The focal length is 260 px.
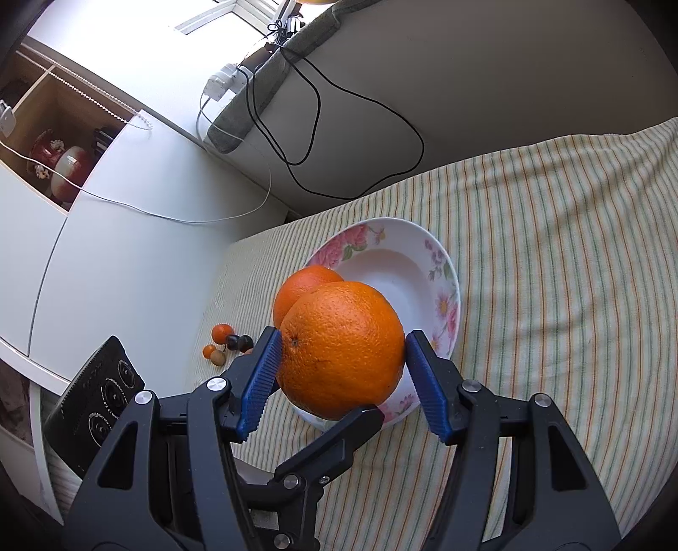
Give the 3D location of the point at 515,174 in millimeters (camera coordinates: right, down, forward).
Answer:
(145, -77, 171)

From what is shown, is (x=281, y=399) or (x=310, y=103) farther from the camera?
(x=310, y=103)

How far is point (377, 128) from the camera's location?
40.3 centimetres

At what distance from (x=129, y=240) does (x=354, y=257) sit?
47.9cm

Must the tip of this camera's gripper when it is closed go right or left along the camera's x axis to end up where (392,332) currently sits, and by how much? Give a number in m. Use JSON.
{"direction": "right", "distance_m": 0.022}

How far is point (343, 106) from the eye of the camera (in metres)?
0.374

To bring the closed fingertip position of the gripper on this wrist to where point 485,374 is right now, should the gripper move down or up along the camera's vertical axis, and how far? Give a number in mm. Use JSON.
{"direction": "down", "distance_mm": 32}

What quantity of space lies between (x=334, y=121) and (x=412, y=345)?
0.419 m

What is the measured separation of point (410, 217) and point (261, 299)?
23.4cm

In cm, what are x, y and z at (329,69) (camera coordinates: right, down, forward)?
(-1.5, -29.8, 31.2)

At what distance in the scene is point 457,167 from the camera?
0.715 ft

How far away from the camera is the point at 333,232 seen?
1.013ft

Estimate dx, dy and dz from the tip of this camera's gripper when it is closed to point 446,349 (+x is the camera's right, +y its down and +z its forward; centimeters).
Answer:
(6.0, 1.0, 0.5)

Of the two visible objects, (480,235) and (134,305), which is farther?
(134,305)

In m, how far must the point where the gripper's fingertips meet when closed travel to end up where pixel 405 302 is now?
0.086

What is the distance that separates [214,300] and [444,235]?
18.19 inches

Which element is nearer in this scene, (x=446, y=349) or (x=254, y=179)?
(x=446, y=349)

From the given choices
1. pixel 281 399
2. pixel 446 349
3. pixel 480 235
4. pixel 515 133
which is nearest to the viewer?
pixel 446 349

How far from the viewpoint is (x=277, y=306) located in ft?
0.675

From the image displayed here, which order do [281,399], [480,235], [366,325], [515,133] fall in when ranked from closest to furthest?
[366,325] → [480,235] → [281,399] → [515,133]

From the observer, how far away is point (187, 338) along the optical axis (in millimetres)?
484

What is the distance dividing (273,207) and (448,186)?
0.554 m

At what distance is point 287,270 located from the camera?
0.340 m

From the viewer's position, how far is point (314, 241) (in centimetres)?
32.6

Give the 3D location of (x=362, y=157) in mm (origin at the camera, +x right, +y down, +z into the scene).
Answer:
(45, -212, 473)

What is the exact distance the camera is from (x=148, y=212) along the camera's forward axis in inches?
17.21

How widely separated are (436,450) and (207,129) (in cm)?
71.4
